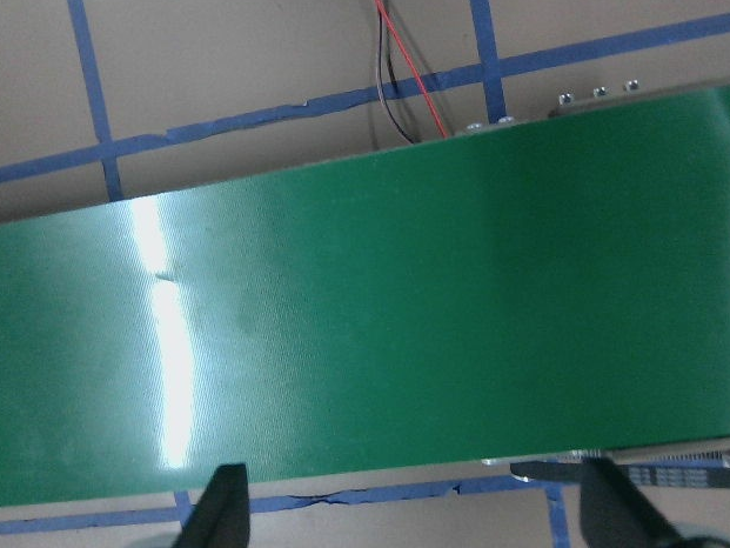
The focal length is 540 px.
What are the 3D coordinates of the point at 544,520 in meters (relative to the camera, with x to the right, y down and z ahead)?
(0.106, 0.145, 0.319)

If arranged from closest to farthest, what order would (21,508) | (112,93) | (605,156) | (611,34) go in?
1. (605,156)
2. (611,34)
3. (112,93)
4. (21,508)

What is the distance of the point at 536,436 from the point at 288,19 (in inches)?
10.10

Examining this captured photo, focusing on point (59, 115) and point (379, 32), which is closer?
point (379, 32)

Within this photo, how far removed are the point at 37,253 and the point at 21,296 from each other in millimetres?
25

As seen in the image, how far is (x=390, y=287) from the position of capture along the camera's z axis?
0.246 metres

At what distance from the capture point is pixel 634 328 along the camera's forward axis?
235 millimetres

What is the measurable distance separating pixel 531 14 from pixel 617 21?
44 millimetres

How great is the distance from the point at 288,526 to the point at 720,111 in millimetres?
326

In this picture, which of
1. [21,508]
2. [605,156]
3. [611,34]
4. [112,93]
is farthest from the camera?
[21,508]

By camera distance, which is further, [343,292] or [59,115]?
[59,115]

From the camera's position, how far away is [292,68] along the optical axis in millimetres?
310

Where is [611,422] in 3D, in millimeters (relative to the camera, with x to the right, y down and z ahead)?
(110, 66, 241)

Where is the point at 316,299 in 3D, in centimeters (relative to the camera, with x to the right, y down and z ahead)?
(-2.2, 1.2, 25.2)

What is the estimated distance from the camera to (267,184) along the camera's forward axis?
0.806 ft

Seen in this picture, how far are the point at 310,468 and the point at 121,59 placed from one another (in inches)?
10.24

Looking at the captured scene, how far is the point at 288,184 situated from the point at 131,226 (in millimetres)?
81

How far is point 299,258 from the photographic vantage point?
0.250 meters

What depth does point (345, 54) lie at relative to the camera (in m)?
0.305

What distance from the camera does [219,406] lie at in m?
0.266

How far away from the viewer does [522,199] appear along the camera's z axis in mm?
232

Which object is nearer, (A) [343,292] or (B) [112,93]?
(A) [343,292]

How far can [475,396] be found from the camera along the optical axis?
247mm
